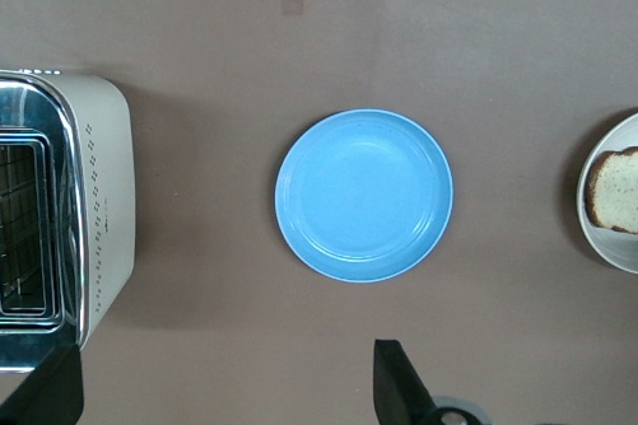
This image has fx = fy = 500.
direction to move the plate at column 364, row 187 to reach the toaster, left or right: left
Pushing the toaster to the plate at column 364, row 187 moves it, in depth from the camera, farther
